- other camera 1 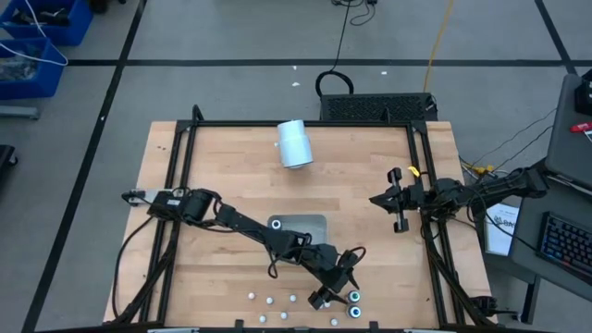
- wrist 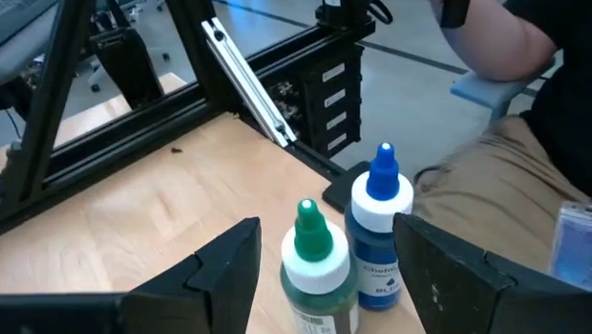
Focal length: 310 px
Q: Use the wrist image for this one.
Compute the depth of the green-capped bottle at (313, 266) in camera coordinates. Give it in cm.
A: 11.3 centimeters, roughly.
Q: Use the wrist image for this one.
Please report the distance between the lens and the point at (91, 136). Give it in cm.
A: About 33.5 centimeters from the camera.
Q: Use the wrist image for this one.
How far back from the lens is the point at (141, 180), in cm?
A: I'd estimate 30.8 centimeters.
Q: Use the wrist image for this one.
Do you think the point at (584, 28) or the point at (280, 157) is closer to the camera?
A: That would be the point at (280, 157).
